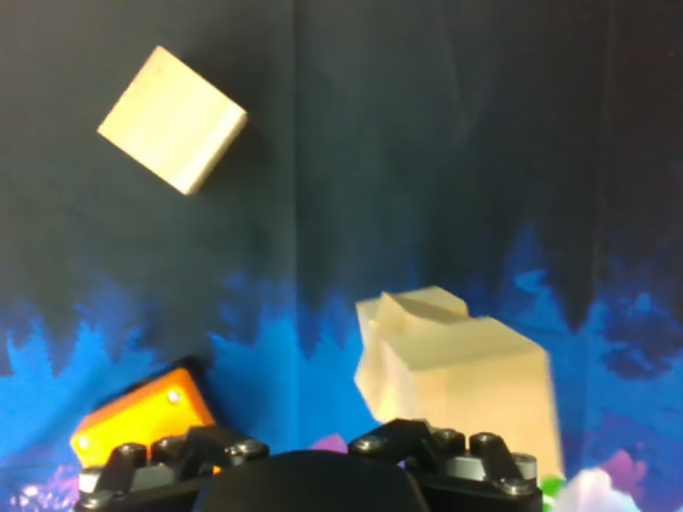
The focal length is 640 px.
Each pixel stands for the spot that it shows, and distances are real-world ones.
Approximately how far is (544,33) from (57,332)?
1.268 ft

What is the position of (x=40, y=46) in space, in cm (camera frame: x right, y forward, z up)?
(-19.1, 40.2, 13.3)

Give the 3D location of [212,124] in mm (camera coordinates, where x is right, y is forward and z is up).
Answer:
(-74, 368, 76)

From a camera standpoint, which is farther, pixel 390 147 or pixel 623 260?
pixel 623 260

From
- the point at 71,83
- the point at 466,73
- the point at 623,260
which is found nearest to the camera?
the point at 71,83

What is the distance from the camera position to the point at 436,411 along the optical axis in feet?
0.92

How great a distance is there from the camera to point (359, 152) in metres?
0.44

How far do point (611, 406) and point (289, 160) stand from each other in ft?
0.98

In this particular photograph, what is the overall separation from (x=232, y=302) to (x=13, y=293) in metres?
0.14

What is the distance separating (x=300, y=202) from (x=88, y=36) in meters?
0.17

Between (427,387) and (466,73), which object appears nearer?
(427,387)

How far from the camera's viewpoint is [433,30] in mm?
435

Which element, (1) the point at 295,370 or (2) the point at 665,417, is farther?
(2) the point at 665,417

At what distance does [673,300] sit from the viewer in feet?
1.59

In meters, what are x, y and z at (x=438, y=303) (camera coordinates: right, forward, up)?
(0.062, 0.411, -0.030)

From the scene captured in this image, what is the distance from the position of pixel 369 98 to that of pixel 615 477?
1.105 ft

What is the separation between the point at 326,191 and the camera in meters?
0.44

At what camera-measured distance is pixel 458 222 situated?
0.45 metres

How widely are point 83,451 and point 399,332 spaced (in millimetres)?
200

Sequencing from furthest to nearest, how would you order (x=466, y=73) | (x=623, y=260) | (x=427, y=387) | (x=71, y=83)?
(x=623, y=260)
(x=466, y=73)
(x=71, y=83)
(x=427, y=387)

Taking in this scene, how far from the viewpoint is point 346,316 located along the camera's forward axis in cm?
45.2

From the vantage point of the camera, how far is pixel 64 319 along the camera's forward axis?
16.74 inches

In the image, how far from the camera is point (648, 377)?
0.49 meters
